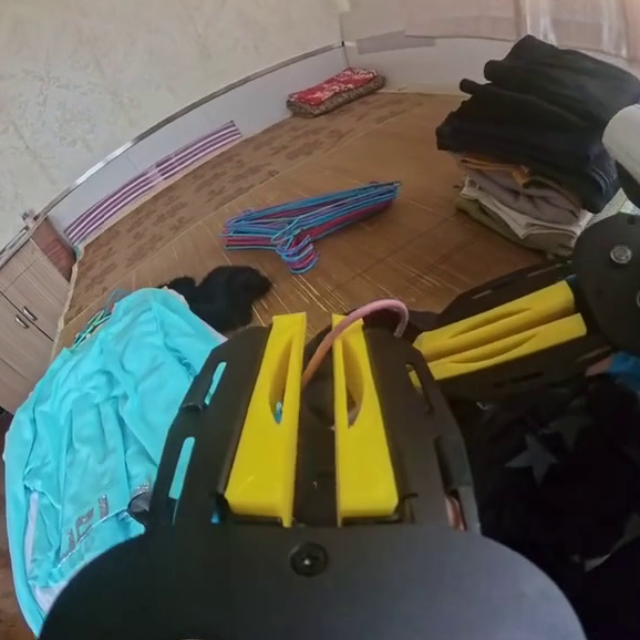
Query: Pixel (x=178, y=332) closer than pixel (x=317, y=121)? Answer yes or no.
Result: Yes
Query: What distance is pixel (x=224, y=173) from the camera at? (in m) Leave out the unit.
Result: 1.56
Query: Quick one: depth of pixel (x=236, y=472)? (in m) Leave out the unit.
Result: 0.07
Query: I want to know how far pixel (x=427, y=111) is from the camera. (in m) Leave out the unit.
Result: 1.27
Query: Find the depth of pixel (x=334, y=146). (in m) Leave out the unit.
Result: 1.27
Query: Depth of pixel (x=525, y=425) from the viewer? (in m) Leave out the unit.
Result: 0.35
